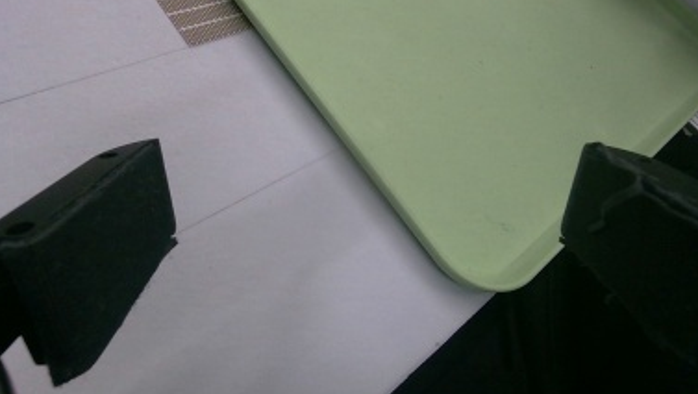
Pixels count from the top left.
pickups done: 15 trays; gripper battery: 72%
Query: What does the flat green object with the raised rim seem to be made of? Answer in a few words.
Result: Smooth, hard plastic
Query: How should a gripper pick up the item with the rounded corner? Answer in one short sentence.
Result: Grip it by its raised rim and keep it level as you lift.
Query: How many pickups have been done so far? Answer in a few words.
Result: 15 trays
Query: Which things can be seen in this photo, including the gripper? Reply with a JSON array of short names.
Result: ["green tray", "white surface", "beige woven patch", "two black gripper fingers"]
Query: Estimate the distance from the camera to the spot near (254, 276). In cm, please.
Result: The depth is 17.4 cm.
